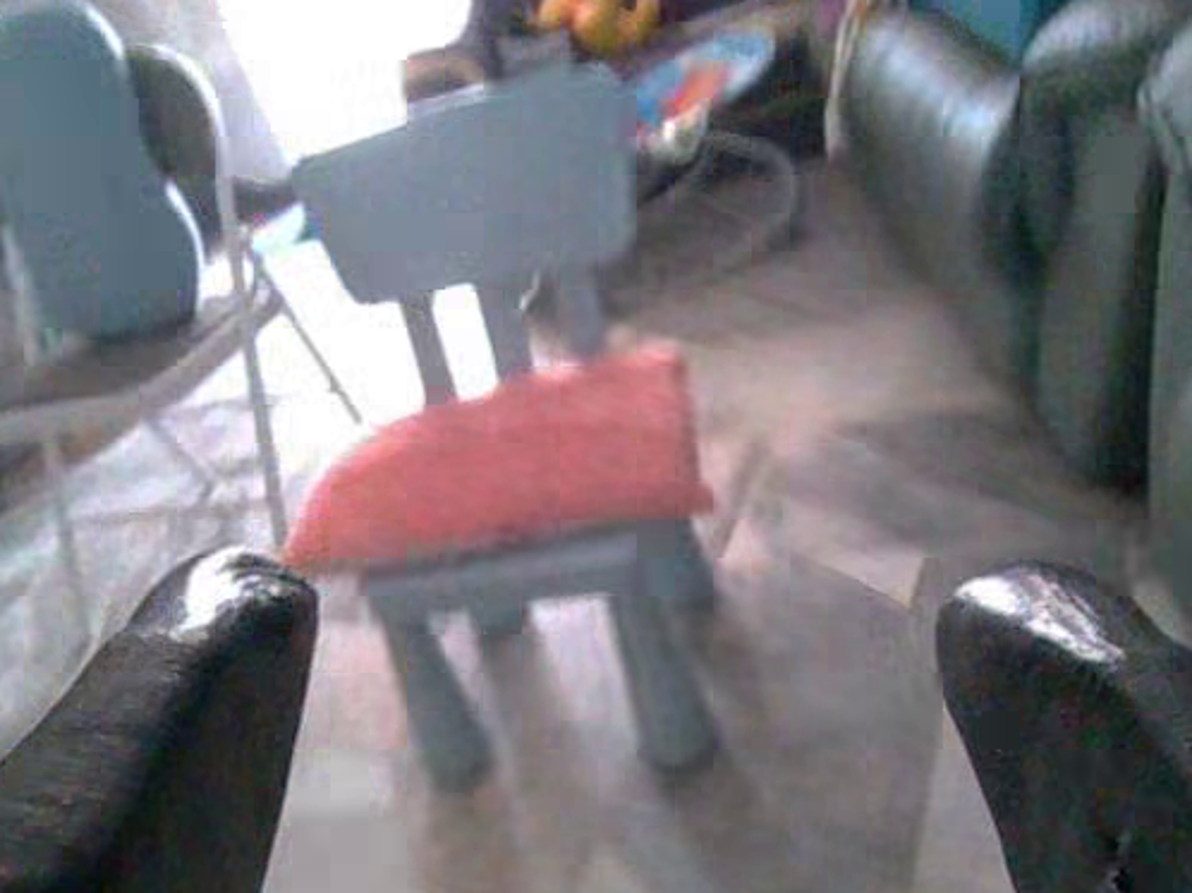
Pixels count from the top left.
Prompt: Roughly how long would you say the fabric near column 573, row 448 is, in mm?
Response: Roughly 391 mm at its longest.

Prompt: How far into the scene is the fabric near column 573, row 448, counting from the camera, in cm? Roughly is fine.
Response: Looks like 92 cm.

